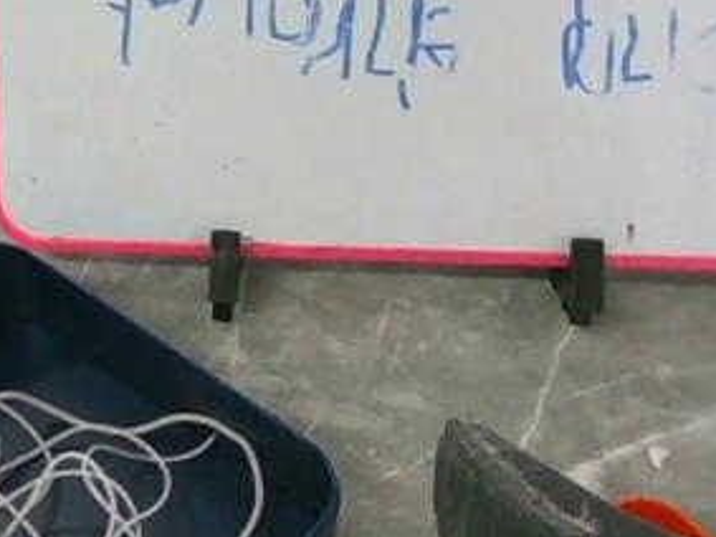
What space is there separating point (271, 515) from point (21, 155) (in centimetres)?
18.8

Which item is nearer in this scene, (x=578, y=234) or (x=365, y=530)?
(x=365, y=530)

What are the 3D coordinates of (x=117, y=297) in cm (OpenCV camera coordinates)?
(-11.0, 1.3, 49.0)

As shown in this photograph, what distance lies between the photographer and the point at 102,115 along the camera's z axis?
0.462 m

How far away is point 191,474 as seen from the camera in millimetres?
435

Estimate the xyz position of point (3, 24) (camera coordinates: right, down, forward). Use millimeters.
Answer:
(-151, -104, 452)

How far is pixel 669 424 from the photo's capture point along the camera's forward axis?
474 millimetres

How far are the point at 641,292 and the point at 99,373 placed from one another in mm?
245

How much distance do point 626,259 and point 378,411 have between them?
0.122m

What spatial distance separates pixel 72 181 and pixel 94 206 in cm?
1.5

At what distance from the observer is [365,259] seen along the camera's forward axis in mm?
484

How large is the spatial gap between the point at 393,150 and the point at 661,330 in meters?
0.144

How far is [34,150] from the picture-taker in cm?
46.5

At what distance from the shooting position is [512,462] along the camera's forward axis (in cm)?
12.4

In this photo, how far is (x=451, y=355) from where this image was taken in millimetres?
486

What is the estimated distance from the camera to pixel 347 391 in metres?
0.470

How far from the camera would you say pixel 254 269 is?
0.506m

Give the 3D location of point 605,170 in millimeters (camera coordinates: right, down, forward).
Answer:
(99, -40, 474)

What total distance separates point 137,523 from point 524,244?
200 mm

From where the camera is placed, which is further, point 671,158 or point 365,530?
point 671,158
